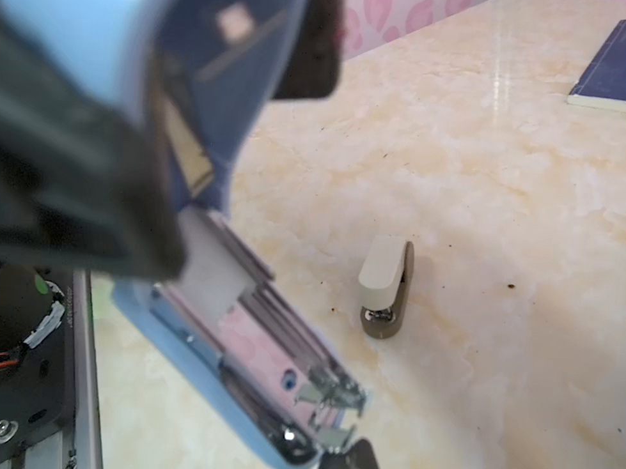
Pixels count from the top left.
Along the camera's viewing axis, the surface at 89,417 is 288 mm out.
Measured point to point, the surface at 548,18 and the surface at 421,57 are 184 mm apart.
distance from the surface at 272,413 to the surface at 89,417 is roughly 252 mm
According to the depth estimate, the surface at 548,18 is 549 mm from the camera.
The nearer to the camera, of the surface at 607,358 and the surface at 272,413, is the surface at 272,413.
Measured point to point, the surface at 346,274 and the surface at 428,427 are 119 mm apart.
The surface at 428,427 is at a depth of 230 mm.
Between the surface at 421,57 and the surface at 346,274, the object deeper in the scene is the surface at 421,57.
